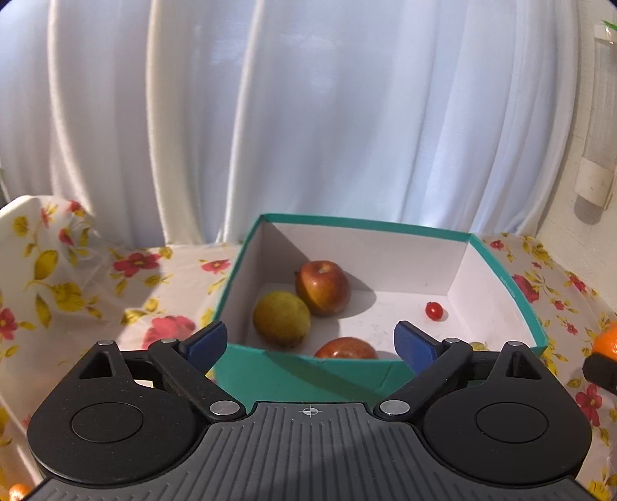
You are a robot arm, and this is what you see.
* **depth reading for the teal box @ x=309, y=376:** 19 cm
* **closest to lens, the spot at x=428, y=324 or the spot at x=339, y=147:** The spot at x=428, y=324
